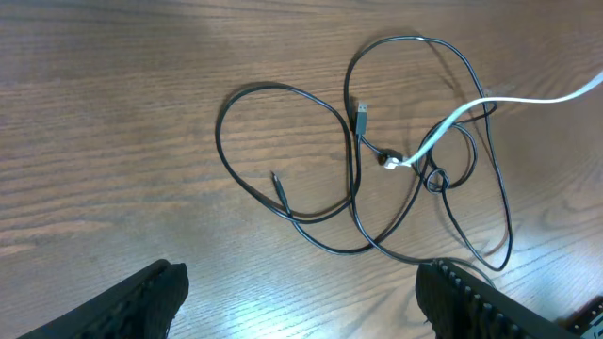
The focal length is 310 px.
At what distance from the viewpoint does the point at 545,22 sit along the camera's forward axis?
583 millimetres

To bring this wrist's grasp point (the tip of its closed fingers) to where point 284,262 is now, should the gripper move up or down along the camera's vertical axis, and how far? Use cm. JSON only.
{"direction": "down", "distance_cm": 7.1}

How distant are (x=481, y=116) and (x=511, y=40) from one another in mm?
170

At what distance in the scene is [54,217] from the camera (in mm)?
269

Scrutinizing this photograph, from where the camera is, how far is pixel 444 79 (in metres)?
0.466

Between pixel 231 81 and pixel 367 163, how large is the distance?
0.197 m

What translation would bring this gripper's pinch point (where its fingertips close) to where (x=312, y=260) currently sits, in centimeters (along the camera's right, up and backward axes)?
(1.1, -7.3, -26.5)

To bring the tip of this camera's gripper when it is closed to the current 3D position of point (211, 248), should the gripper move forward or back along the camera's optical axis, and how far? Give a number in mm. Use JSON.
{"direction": "forward", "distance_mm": 223}

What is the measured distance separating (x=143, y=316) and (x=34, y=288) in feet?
0.891

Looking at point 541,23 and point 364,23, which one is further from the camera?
point 541,23

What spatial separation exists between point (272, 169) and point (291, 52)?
0.475 feet

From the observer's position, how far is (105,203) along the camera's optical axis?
0.284 metres

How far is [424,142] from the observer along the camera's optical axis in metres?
0.436

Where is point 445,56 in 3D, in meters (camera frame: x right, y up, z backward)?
(0.219, 0.177, -0.471)

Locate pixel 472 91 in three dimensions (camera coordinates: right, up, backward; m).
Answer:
(0.271, 0.126, -0.488)

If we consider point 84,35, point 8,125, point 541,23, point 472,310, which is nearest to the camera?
point 472,310

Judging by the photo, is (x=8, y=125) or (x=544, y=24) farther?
(x=544, y=24)

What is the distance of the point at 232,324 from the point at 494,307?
0.310m

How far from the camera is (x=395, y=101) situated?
426mm

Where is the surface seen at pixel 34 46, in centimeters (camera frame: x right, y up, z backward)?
(-24.3, 11.1, -27.3)

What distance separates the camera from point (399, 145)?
0.423m

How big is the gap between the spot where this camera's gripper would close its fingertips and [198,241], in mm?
247

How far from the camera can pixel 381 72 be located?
16.54 inches

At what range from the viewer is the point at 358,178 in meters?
0.391

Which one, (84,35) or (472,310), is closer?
(472,310)

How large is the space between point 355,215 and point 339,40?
0.227 metres

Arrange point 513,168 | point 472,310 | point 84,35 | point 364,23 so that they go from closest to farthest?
point 472,310, point 84,35, point 364,23, point 513,168
